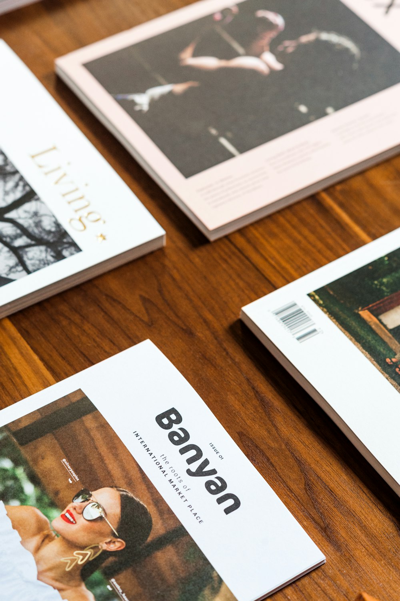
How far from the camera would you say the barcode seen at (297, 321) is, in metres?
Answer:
Approx. 0.70 metres
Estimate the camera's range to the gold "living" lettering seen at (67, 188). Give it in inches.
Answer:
Approx. 30 inches
